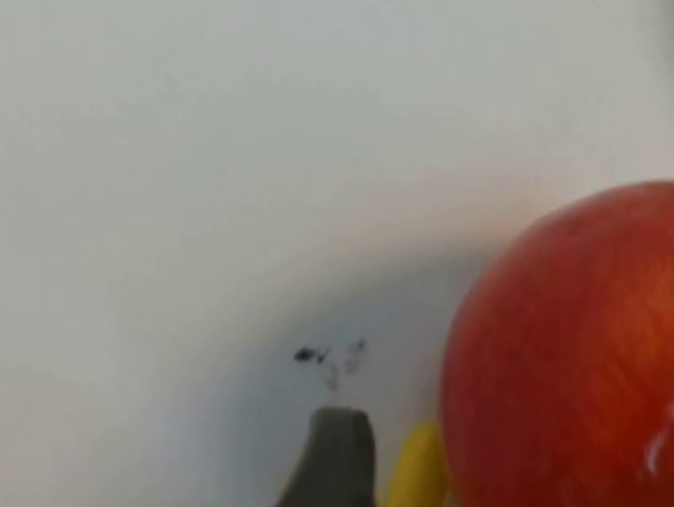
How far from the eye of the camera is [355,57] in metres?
0.220

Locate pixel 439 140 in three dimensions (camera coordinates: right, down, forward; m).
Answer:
(0.023, -0.026, 0.219)

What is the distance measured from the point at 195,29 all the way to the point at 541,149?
8.3 cm

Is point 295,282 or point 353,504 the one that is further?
point 295,282

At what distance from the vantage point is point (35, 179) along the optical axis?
22.1 centimetres

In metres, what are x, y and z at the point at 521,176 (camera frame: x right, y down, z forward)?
(0.041, -0.017, 0.217)

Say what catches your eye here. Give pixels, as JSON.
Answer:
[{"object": "apple", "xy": [636, 412]}]

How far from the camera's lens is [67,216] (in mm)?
220

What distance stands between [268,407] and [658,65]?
0.116 m

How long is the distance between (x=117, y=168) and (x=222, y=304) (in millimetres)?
40

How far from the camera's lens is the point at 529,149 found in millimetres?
217

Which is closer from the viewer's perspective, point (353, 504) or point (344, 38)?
point (353, 504)

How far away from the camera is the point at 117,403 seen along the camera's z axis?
219 millimetres

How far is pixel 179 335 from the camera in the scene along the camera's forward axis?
22.0 cm

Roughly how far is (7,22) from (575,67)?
0.426 feet

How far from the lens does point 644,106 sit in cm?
21.7

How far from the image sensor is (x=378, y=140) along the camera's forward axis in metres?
0.219
